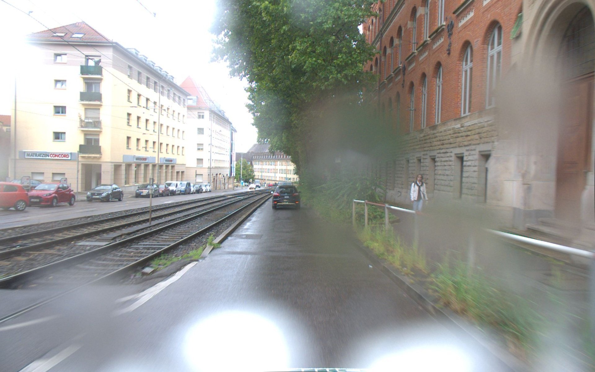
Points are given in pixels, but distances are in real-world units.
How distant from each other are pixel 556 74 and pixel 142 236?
1192 cm

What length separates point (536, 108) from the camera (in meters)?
11.9

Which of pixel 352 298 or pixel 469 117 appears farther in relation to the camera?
pixel 469 117

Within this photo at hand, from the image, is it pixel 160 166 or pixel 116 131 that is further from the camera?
pixel 160 166

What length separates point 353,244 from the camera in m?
13.2

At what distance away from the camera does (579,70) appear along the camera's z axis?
11285 mm

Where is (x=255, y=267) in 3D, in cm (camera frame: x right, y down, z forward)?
(-88, 150, 936)

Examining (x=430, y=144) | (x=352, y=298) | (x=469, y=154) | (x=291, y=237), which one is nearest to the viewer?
(x=352, y=298)

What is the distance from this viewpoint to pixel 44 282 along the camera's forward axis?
8.60m

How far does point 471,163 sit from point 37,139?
51.3m

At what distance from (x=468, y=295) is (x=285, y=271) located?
389 centimetres

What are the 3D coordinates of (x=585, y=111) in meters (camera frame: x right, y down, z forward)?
(6.16, -1.49, 10.90)

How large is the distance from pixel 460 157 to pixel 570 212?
9.64 m

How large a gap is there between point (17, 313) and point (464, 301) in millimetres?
5202

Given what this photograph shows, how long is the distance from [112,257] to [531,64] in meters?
10.8

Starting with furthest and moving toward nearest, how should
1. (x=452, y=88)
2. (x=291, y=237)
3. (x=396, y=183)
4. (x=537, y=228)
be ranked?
(x=396, y=183) > (x=452, y=88) > (x=291, y=237) > (x=537, y=228)

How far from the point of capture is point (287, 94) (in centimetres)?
3623

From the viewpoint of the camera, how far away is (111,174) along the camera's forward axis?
55861 mm

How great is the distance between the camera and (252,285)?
7788 millimetres

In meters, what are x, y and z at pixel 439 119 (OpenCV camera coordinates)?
(6.69, -2.94, 24.37)

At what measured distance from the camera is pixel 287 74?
2556 centimetres

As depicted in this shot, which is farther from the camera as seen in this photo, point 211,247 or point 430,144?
point 430,144

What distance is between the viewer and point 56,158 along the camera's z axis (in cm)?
5549
